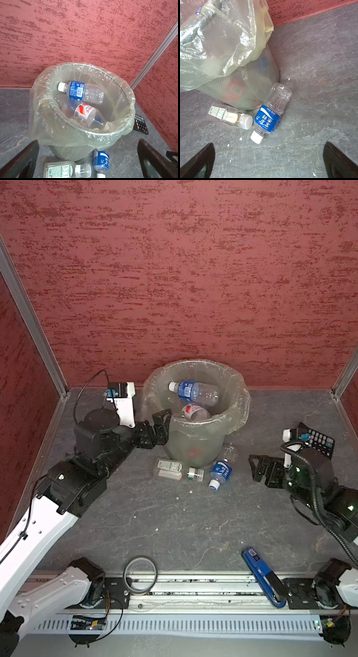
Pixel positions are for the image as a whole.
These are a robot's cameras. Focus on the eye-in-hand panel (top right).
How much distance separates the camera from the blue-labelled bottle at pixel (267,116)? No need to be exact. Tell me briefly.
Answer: Depth: 0.29 metres.
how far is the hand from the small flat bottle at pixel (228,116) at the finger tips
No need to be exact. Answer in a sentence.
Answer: I'd put it at 0.28 metres.
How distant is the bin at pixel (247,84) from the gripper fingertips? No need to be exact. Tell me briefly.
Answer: 0.20 metres, roughly.
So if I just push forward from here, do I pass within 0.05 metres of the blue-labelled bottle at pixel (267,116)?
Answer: no
